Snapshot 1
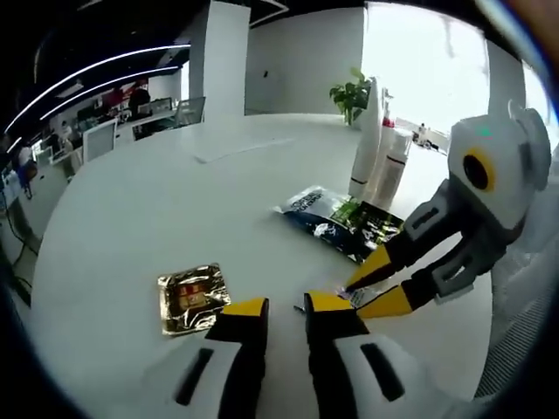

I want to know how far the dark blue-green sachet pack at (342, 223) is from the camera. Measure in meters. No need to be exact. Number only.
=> 0.22
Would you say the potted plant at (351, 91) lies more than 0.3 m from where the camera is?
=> yes
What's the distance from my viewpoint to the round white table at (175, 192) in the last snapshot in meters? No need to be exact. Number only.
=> 0.26
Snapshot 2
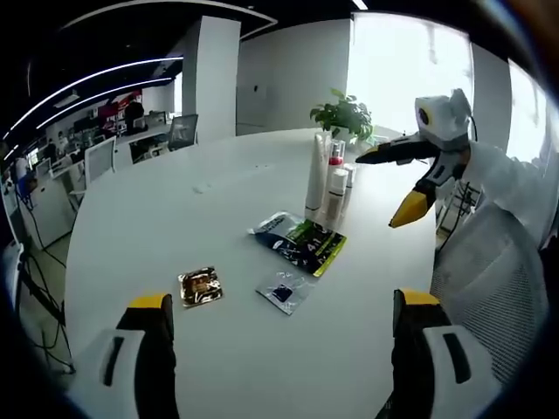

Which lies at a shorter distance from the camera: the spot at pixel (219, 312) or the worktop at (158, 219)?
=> spot at pixel (219, 312)
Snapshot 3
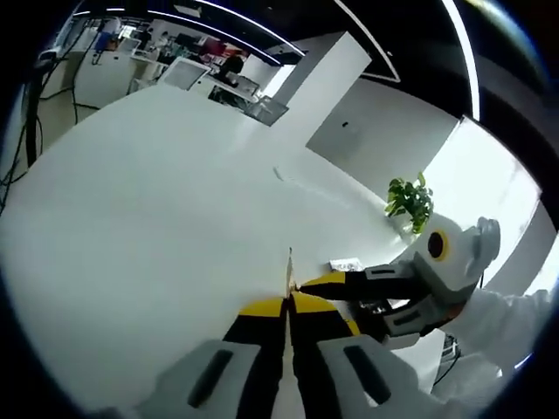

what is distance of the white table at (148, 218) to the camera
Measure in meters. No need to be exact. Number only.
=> 0.15
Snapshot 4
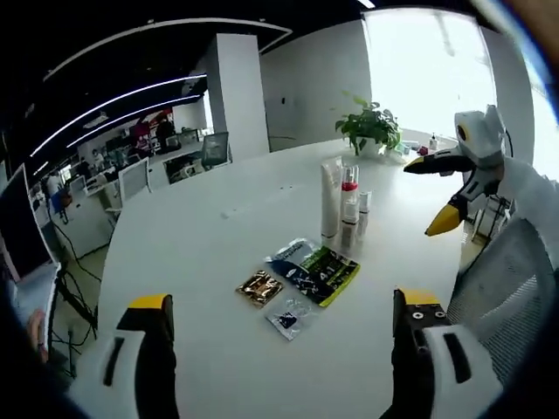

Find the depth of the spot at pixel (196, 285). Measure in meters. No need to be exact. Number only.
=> 0.31
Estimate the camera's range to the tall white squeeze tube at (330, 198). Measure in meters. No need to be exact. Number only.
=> 0.32
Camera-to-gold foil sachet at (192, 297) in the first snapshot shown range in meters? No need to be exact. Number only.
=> 0.13
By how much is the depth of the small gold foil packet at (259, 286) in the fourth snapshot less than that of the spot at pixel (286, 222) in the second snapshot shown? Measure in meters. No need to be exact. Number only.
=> 0.07
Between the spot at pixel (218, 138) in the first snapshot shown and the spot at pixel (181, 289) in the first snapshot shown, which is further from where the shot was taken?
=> spot at pixel (218, 138) in the first snapshot shown
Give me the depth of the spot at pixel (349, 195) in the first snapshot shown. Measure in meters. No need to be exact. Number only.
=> 0.27
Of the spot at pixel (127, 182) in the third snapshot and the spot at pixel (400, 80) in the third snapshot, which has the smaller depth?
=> spot at pixel (127, 182) in the third snapshot
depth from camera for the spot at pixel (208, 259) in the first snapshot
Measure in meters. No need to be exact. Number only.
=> 0.17
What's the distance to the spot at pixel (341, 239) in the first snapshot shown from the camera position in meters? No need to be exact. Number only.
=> 0.20
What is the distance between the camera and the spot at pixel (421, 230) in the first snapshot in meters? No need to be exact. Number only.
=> 0.12
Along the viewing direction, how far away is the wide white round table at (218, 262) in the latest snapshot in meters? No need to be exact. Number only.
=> 0.37
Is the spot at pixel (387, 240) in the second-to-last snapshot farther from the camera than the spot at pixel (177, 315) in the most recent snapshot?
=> yes
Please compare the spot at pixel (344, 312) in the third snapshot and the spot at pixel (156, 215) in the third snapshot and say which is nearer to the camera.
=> spot at pixel (156, 215) in the third snapshot
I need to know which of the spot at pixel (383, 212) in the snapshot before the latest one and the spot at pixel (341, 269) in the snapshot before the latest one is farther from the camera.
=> spot at pixel (383, 212) in the snapshot before the latest one
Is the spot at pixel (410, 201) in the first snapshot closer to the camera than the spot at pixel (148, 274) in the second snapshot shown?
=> no
